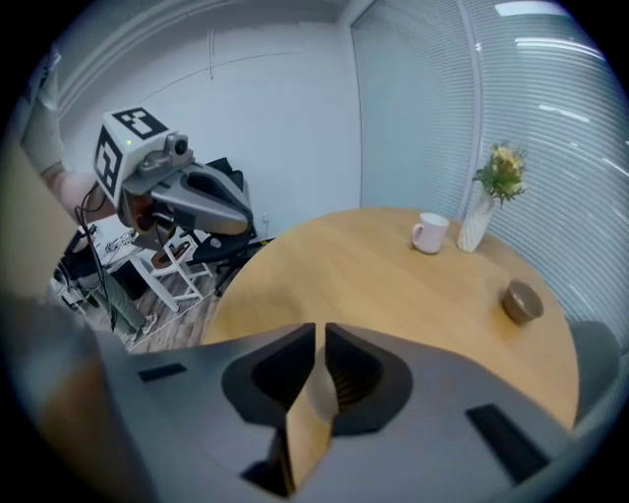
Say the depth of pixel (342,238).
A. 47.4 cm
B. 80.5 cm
A. 47.4 cm
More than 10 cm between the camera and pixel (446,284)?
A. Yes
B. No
A. Yes
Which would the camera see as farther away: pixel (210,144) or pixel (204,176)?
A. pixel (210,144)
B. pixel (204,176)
A. pixel (210,144)
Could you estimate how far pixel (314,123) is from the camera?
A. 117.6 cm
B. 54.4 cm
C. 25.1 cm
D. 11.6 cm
A. 117.6 cm
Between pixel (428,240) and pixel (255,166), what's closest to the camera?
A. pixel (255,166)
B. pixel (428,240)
B. pixel (428,240)
